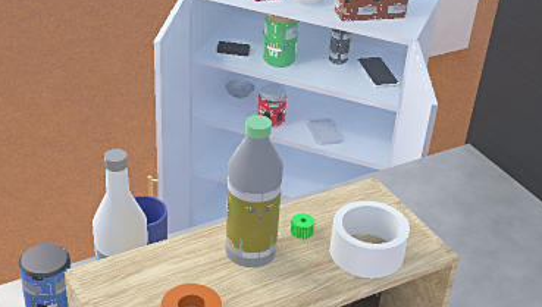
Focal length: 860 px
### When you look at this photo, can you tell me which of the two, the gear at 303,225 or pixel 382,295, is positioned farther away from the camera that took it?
pixel 382,295

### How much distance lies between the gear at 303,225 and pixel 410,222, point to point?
roughly 15.7cm

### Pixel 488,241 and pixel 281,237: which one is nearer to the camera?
pixel 281,237

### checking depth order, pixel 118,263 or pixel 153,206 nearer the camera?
pixel 118,263

